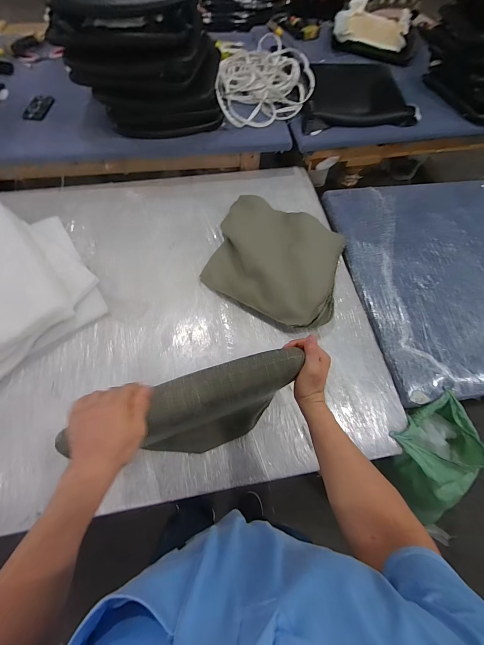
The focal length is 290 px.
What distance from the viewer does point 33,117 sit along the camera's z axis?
1172 mm

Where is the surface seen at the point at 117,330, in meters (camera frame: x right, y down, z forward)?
(-0.397, 0.026, 0.910)

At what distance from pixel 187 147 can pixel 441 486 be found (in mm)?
1454

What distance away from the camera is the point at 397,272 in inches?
40.55

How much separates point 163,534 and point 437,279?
4.027ft

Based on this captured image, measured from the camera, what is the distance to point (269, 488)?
1279 millimetres

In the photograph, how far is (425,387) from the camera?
33.32 inches

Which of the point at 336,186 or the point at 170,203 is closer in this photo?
the point at 170,203

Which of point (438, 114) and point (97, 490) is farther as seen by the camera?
point (438, 114)

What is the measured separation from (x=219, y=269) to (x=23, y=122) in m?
1.045

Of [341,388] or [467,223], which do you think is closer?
[341,388]

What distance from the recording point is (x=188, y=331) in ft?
3.023

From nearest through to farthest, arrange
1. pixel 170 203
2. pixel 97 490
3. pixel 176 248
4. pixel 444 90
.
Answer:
pixel 97 490
pixel 176 248
pixel 170 203
pixel 444 90

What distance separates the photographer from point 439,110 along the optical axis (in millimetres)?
1192

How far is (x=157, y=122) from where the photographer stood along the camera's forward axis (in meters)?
1.100

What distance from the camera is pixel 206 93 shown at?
1063mm

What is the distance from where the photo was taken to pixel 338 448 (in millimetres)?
459

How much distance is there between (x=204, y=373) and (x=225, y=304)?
0.524 m

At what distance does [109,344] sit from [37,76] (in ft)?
4.679

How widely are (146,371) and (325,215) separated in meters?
0.914

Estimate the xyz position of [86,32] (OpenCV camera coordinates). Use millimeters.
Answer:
(-476, -888, 876)

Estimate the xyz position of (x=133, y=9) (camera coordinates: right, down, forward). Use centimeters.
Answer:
(-32.2, -93.0, 84.8)

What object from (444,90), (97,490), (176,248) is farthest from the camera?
(444,90)
